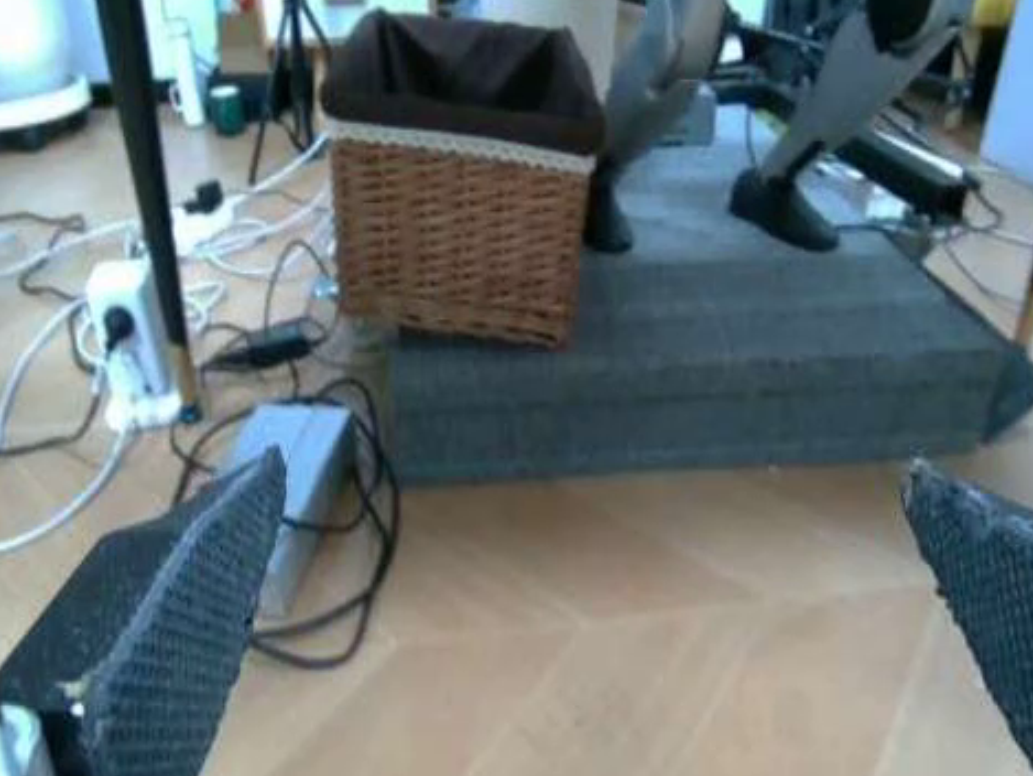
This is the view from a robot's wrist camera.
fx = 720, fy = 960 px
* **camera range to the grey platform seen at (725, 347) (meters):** 0.91
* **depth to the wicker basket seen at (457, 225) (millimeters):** 843
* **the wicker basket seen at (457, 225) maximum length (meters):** 0.29
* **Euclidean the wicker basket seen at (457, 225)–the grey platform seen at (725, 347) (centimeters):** 36
